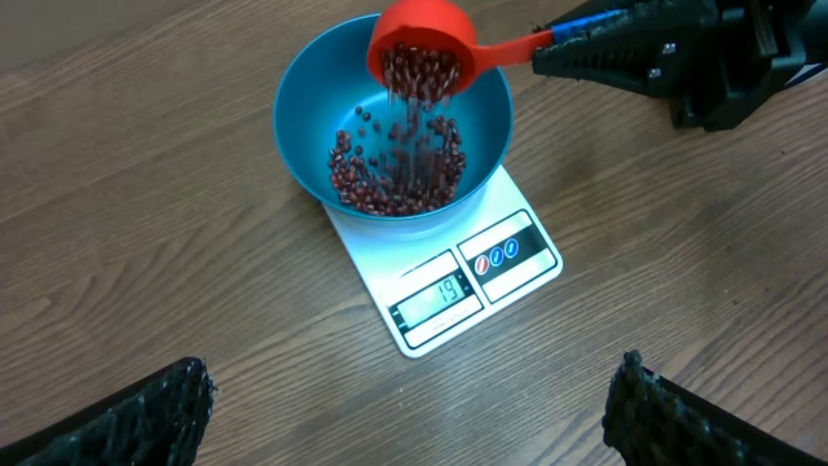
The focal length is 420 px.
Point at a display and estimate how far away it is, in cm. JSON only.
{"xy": [444, 293], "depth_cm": 33.6}
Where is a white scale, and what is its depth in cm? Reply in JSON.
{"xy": [449, 264], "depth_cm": 34.1}
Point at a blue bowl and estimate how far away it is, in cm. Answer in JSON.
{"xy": [329, 84], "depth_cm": 33.5}
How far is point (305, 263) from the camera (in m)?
0.362
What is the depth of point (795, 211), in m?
0.379
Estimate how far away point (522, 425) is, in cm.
32.2
